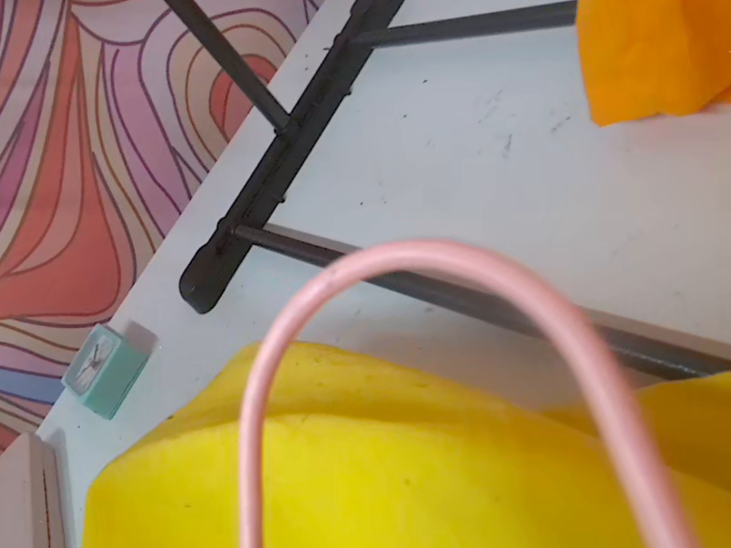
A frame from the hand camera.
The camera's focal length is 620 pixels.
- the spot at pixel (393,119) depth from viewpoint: 48.1 cm
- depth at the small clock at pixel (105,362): 47.7 cm
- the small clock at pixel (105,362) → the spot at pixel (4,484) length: 13.1 cm
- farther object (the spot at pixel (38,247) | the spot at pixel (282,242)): the spot at pixel (38,247)
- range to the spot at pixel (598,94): 33.6 cm
